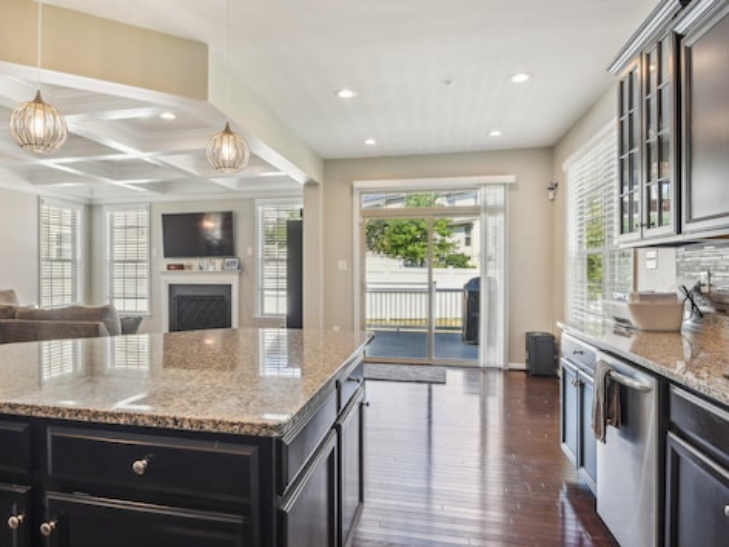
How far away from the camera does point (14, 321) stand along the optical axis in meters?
4.48

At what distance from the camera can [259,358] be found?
5.83 ft

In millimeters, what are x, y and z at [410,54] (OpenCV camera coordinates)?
(302, -1483, 3193)

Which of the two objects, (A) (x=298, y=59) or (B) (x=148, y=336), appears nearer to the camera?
(B) (x=148, y=336)

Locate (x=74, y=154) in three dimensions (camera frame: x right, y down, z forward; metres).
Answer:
(-3.28, -1.34, 5.02)

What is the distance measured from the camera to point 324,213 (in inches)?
243

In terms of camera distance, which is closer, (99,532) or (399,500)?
(99,532)

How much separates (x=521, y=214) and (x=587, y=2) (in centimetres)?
339

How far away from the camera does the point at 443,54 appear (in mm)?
3208

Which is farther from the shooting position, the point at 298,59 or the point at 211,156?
the point at 298,59

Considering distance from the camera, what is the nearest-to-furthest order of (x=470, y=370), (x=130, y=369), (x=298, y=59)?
(x=130, y=369), (x=298, y=59), (x=470, y=370)

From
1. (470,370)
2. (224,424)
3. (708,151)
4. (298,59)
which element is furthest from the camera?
(470,370)

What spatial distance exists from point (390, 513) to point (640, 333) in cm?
154

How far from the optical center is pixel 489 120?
185 inches

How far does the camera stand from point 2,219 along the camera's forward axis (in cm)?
632

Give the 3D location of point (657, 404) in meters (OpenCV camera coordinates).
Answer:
(1.03, 0.46, 1.76)

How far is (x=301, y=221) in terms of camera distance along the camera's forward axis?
678 centimetres

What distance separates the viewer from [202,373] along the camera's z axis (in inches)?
58.9

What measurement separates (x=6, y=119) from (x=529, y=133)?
514 centimetres

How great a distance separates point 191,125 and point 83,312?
7.21 ft

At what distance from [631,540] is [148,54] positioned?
3.49 metres

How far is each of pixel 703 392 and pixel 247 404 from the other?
133cm

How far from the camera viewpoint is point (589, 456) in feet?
8.38
